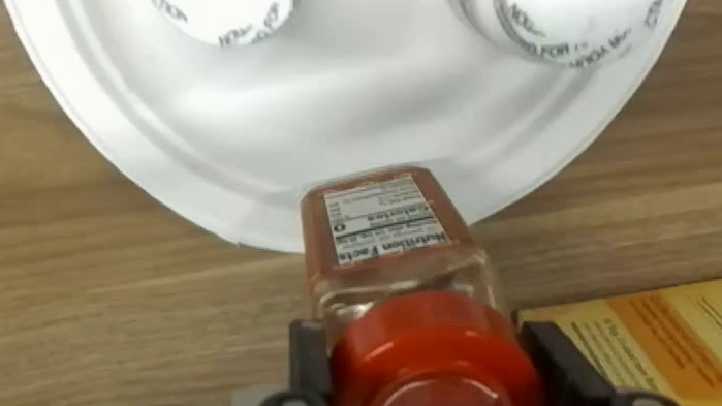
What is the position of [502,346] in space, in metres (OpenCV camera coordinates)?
(0.027, 0.028, 0.146)

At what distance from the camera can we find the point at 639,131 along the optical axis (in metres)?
0.286

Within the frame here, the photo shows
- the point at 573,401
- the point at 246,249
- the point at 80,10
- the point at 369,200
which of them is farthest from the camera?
the point at 246,249

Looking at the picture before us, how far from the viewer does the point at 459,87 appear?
0.274 metres

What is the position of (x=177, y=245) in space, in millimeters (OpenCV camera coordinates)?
(-72, 16, 290)

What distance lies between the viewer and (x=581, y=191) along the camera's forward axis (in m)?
0.293

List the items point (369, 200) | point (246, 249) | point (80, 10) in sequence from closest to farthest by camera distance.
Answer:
point (369, 200)
point (80, 10)
point (246, 249)

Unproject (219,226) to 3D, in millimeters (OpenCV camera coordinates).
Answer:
(-51, 9, 268)

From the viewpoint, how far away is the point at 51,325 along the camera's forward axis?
298 mm

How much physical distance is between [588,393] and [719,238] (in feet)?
0.637

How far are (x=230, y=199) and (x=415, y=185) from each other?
0.080 m

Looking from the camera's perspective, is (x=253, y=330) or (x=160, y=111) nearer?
(x=160, y=111)

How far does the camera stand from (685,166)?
0.957ft

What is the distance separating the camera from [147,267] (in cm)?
29.2

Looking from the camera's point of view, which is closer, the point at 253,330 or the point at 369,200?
the point at 369,200

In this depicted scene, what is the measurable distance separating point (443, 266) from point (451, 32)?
12.3 centimetres

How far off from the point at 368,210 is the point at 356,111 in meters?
0.079

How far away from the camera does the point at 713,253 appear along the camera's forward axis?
0.305 meters

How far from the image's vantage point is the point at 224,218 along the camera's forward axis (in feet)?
0.881

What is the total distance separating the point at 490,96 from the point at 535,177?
0.106 ft

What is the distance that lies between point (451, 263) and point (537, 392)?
3.4 centimetres

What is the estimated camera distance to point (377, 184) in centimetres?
22.4

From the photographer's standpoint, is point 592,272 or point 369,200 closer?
point 369,200
